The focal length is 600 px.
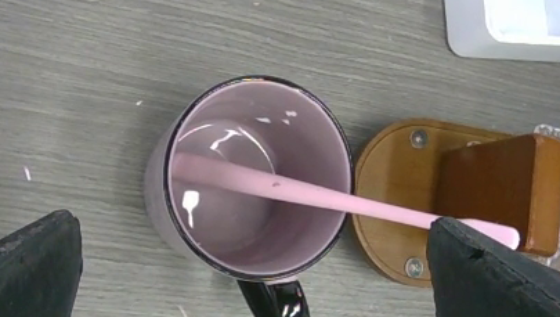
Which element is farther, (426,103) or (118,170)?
(426,103)

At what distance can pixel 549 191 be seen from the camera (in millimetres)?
292

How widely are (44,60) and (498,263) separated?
0.273 metres

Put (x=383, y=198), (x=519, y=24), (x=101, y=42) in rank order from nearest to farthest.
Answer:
(x=101, y=42)
(x=383, y=198)
(x=519, y=24)

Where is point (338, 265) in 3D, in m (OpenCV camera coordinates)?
(0.035, 0.064, 0.362)

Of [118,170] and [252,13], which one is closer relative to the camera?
[118,170]

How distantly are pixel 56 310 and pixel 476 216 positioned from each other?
247 mm

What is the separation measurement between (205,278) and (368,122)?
14.1 centimetres

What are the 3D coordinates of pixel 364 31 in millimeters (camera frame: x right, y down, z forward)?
(54, -82, 385)

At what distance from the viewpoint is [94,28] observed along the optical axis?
324 millimetres

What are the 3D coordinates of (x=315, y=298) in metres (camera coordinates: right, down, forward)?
(0.021, 0.083, 0.355)

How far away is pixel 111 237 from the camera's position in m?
0.317

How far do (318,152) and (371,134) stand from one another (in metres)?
0.100

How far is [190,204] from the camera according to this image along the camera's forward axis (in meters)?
0.312

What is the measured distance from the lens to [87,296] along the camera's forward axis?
310 millimetres

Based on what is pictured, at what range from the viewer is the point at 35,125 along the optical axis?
12.15 inches

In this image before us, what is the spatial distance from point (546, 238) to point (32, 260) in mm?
248

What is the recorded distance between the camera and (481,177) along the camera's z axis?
0.324 metres

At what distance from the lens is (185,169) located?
0.966 feet

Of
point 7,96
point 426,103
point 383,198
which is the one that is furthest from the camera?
point 426,103

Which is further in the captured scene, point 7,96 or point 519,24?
point 519,24

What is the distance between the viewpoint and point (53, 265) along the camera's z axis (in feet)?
0.421
